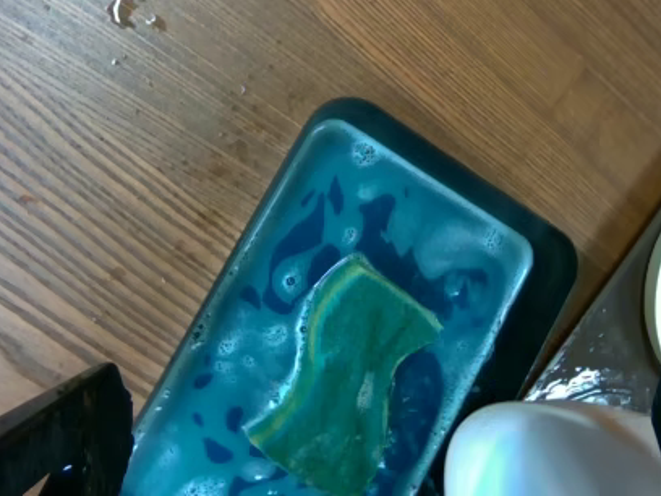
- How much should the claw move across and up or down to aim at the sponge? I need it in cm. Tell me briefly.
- 4.3 centimetres to the left and 17.7 centimetres down, roughly.
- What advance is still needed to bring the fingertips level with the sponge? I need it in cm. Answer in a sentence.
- The sponge is 14.1 centimetres ahead.
